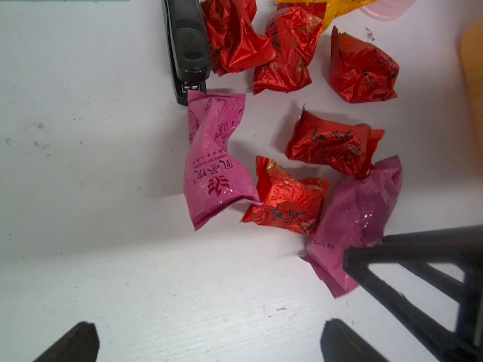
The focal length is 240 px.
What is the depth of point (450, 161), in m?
0.280
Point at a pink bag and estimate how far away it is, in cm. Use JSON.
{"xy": [361, 207], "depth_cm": 19.7}
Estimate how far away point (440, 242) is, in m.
0.133
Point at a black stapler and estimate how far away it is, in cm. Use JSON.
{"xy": [185, 27], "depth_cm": 19.5}
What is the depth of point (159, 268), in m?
0.213
